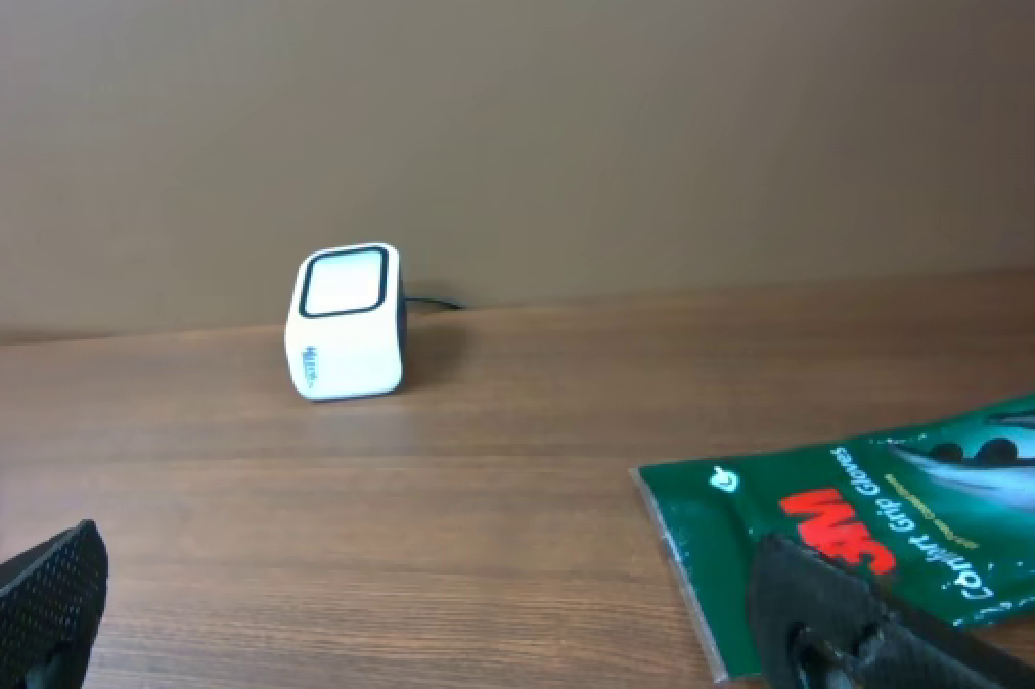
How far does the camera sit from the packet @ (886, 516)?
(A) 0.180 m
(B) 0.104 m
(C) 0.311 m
(C) 0.311 m
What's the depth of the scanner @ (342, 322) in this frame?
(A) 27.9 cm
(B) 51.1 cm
(B) 51.1 cm
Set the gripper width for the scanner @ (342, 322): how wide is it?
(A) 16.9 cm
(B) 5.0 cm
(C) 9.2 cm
(C) 9.2 cm
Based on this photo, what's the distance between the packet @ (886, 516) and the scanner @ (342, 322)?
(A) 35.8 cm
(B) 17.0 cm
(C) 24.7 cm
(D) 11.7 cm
(A) 35.8 cm
